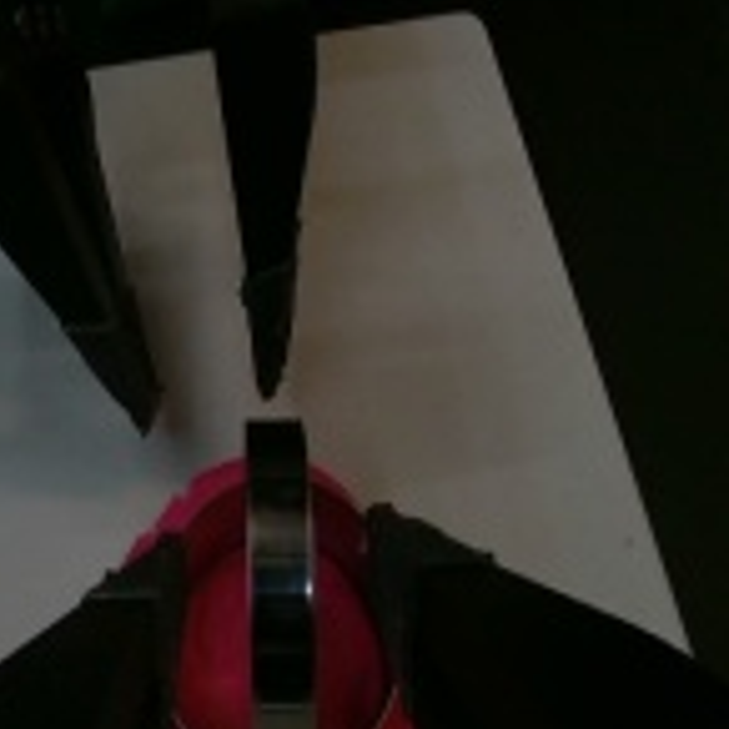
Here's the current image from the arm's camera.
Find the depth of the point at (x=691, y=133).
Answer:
29.8 cm
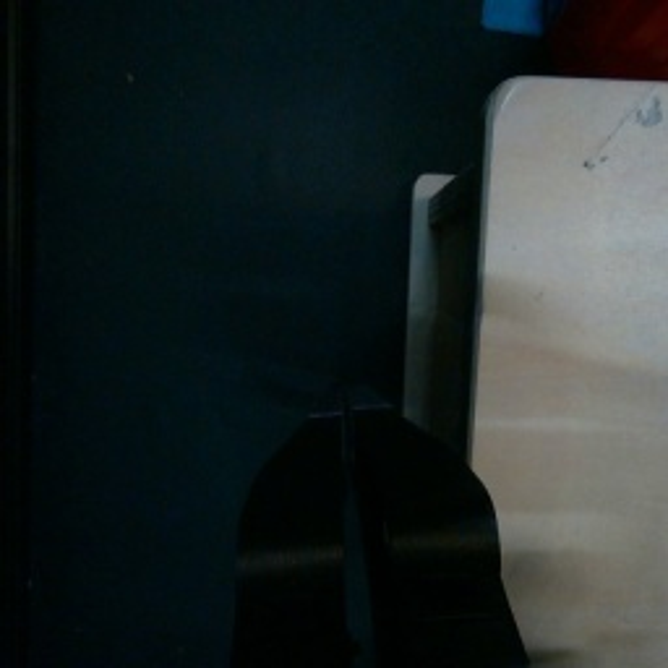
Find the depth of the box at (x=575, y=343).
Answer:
11.7 cm
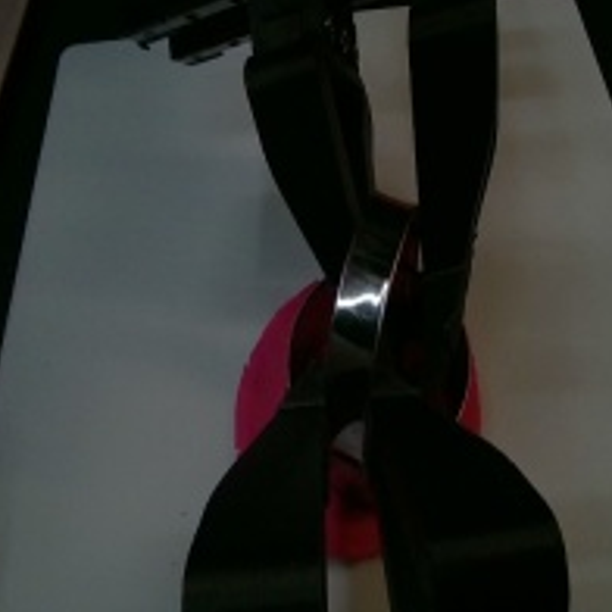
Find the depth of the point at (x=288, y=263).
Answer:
19.0 cm
